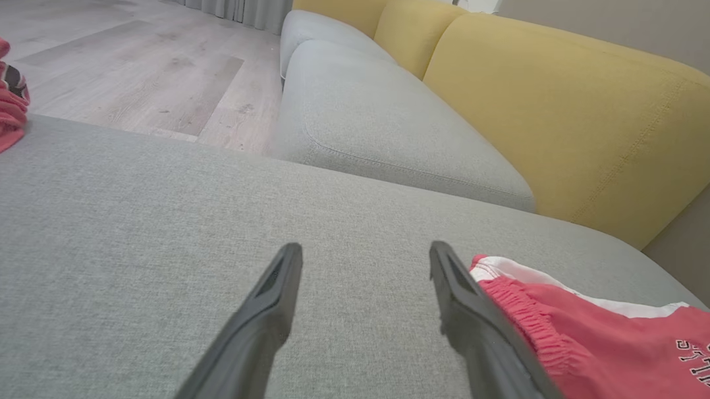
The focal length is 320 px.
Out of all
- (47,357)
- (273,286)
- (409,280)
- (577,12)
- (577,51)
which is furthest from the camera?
(577,12)

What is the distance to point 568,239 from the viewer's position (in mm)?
449

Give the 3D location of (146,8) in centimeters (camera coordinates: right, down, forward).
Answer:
(-157.2, -144.6, 252.5)

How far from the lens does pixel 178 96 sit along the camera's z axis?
1372 mm

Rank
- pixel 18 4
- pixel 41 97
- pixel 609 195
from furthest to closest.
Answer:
pixel 18 4 > pixel 41 97 > pixel 609 195

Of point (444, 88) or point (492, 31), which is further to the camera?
point (444, 88)

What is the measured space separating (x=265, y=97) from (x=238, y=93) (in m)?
0.128

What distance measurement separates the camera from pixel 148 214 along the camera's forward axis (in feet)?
0.781

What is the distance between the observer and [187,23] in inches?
99.46

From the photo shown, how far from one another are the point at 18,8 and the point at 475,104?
7.680 feet

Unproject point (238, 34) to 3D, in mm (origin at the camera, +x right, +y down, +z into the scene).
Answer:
(-946, -1339, 2733)

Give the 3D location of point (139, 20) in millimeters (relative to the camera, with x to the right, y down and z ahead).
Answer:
(-1395, -1163, 2170)

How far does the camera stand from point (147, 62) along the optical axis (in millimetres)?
1578

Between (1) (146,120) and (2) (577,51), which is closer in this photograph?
(2) (577,51)

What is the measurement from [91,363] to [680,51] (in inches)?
51.09

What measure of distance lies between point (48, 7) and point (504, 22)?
7.938 feet

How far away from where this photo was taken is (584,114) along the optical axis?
71.3 centimetres

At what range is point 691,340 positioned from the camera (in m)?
0.242

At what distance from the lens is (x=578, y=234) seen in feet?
1.610

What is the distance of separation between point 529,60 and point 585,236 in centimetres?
63.3

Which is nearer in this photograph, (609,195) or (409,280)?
(409,280)

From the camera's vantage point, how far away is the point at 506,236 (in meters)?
0.381

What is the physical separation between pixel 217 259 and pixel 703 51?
3.927 ft
